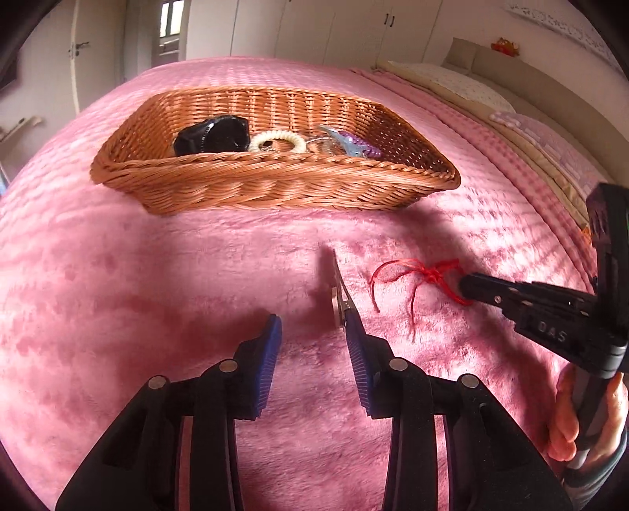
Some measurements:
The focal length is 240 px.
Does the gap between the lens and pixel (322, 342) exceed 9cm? Yes
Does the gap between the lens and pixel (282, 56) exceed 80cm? Yes
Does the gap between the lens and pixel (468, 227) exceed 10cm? Yes
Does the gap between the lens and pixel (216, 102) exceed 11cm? Yes
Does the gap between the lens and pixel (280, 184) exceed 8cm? Yes
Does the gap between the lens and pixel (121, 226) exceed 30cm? No
